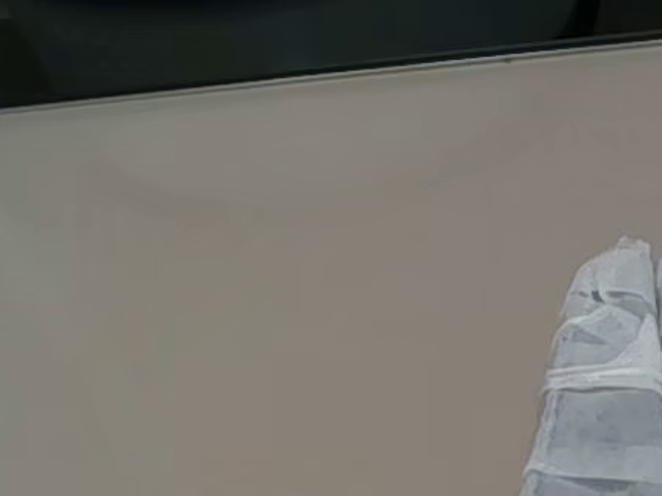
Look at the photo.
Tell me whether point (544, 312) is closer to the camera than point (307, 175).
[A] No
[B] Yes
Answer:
[B]
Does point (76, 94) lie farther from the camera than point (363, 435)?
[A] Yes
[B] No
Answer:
[A]
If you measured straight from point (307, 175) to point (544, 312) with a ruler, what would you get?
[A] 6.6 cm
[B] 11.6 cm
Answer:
[B]
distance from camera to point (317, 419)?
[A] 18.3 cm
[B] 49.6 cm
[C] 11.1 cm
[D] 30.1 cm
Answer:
[D]
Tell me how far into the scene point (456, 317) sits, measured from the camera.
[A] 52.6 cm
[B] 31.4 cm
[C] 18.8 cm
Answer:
[B]
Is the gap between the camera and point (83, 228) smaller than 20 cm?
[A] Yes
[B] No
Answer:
[B]
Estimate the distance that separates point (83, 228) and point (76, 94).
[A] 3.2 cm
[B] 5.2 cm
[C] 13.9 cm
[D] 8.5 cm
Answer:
[D]
